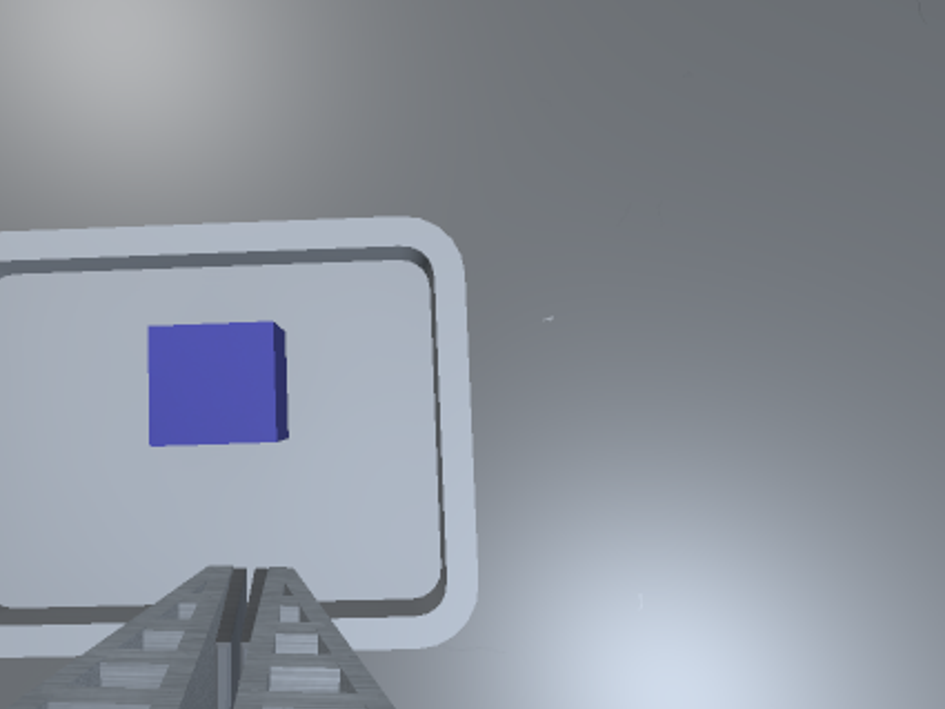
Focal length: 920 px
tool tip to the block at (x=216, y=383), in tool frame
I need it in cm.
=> left: 1.9 centimeters, up: 0.1 centimeters, forward: 10.8 centimeters
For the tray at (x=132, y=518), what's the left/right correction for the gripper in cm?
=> left: 4.6 centimeters
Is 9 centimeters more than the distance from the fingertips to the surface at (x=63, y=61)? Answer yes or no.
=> no
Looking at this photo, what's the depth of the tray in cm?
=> ~25.6 centimeters
